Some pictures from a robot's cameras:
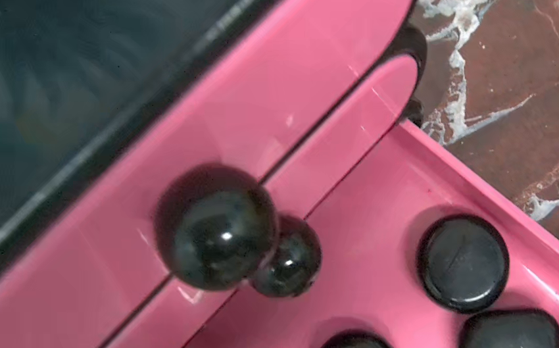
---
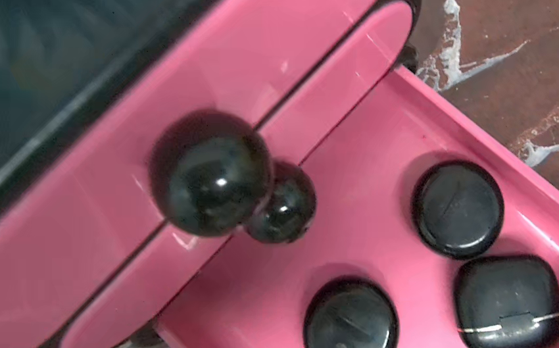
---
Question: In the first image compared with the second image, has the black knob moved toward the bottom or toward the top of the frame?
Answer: Toward the bottom

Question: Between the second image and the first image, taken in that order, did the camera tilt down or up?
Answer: Up

